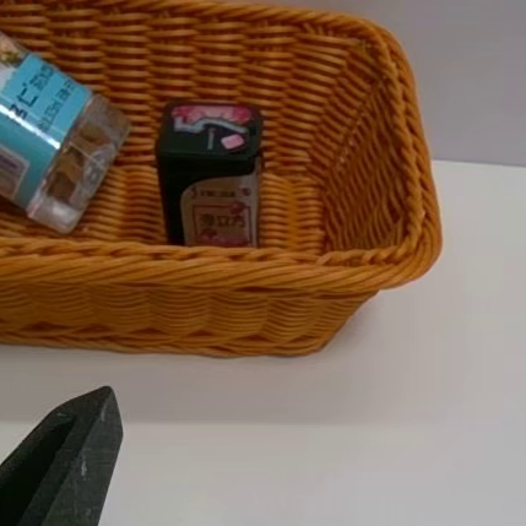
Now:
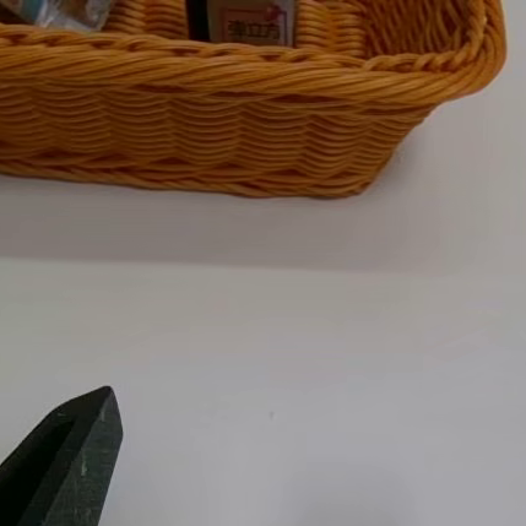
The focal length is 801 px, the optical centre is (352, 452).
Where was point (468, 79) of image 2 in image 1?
[410, 269]
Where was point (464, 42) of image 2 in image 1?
[405, 234]
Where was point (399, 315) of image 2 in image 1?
[356, 464]
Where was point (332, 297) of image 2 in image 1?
[296, 449]
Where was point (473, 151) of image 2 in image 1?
[422, 306]
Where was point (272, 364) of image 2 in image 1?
[242, 515]
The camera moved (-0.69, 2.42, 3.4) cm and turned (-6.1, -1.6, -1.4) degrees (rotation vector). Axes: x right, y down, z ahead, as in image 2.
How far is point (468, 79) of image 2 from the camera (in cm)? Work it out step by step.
In image 1: (410, 269)
Lens distortion: small
Corrected for the turn = (410, 269) rotated by (6.1, 1.6, 1.4) degrees = (440, 178)
Shift in y = 178 - 79 = 99 px
Pixels from centre = 178 - 452 = -274 px
Depth = (focal length * move down - pixels from centre * move ahead) / shift = (801 * 2.42 - (-274) * 3.4) / 99 = (1938.42 - (-931.6)) / 99 = 2870.02 / 99 = 29.0 cm
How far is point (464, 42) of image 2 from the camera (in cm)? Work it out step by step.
In image 1: (405, 234)
Lens distortion: small
Corrected for the turn = (405, 234) rotated by (6.1, 1.6, 1.4) degrees = (436, 140)
Shift in y = 140 - 42 = 98 px
Pixels from centre = 140 - 452 = -312 px
Depth = (focal length * move down - pixels from centre * move ahead) / shift = (801 * 2.42 - (-312) * 3.4) / 98 = (1938.42 - (-1060.8)) / 98 = 2999.22 / 98 = 30.6 cm
